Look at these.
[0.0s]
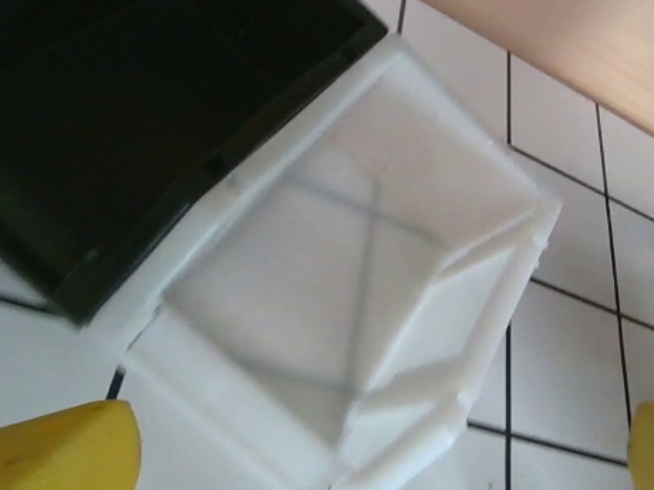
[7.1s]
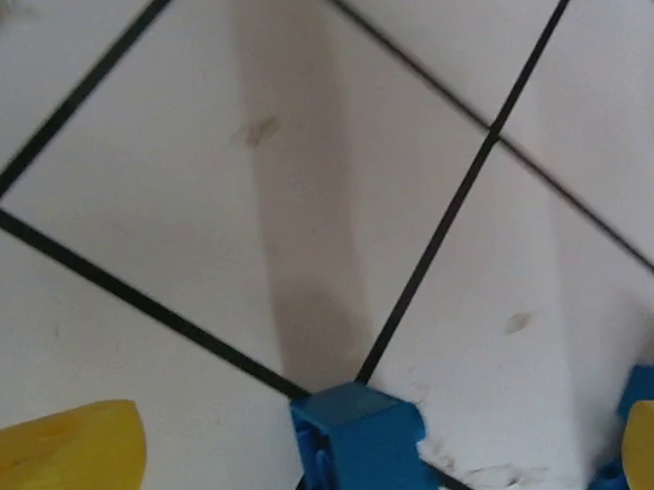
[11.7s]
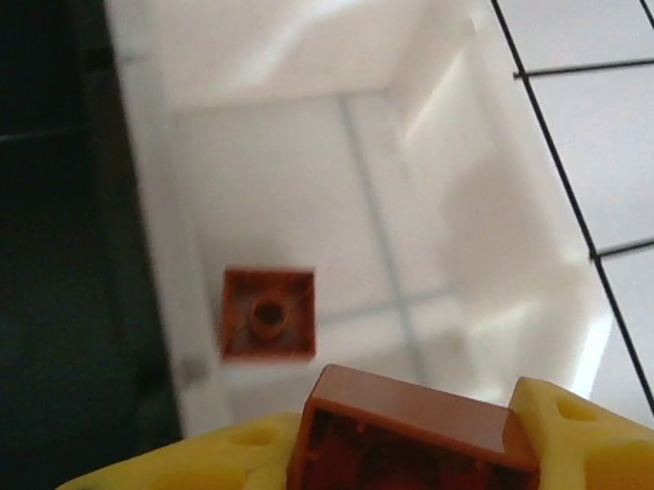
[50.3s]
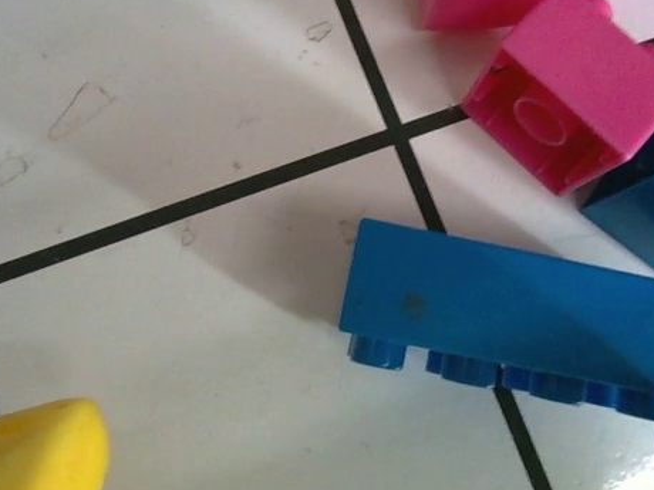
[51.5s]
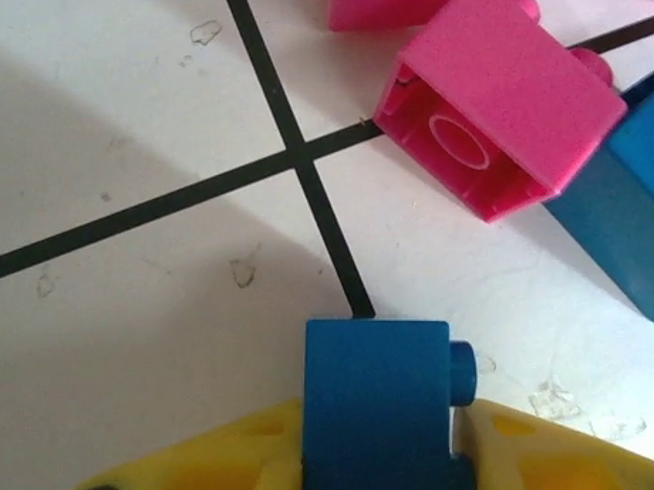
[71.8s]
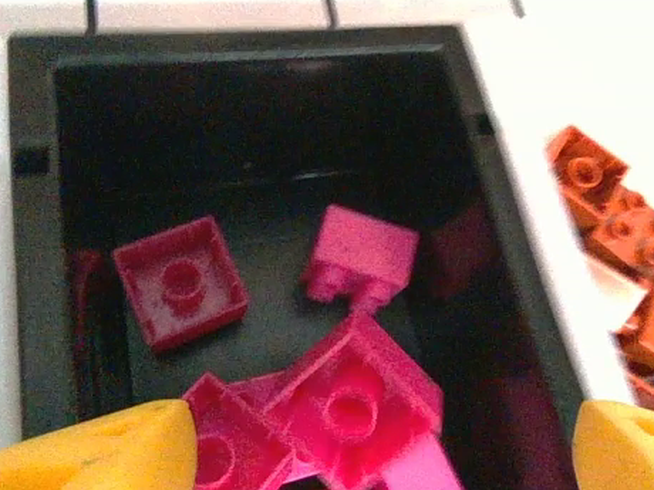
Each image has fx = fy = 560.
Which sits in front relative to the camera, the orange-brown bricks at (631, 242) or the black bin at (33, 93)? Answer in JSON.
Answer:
{"result": "black bin"}
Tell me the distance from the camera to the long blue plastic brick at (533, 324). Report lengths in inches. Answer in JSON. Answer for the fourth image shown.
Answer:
{"result_in": 3.6}
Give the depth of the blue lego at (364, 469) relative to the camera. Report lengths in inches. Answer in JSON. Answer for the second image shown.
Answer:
{"result_in": 4.8}
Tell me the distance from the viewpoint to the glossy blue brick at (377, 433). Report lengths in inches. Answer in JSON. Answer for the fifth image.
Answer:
{"result_in": 3.0}
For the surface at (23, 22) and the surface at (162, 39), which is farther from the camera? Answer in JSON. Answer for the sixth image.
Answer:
{"result": "surface at (23, 22)"}
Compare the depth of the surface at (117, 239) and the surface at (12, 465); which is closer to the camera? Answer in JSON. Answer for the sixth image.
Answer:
{"result": "surface at (12, 465)"}
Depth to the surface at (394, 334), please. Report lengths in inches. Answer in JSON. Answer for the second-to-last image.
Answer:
{"result_in": 3.0}
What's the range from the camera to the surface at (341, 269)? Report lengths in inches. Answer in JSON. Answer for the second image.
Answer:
{"result_in": 6.2}
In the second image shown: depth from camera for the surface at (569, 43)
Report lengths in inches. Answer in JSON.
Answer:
{"result_in": 7.6}
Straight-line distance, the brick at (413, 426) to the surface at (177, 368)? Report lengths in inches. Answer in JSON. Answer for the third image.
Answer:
{"result_in": 3.2}
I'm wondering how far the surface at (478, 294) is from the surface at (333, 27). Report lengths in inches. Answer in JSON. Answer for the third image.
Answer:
{"result_in": 4.6}
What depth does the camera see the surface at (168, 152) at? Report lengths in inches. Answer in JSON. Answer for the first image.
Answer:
{"result_in": 10.9}
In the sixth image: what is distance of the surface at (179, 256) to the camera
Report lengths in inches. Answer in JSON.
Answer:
{"result_in": 7.4}
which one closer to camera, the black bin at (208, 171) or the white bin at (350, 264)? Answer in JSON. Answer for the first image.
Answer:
{"result": "black bin"}
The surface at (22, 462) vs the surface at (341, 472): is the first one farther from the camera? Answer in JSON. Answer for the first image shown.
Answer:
{"result": false}
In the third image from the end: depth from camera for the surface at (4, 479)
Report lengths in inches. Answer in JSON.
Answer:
{"result_in": 3.0}
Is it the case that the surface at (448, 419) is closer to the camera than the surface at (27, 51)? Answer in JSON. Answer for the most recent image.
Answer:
{"result": false}
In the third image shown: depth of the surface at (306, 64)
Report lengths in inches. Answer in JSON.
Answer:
{"result_in": 8.8}
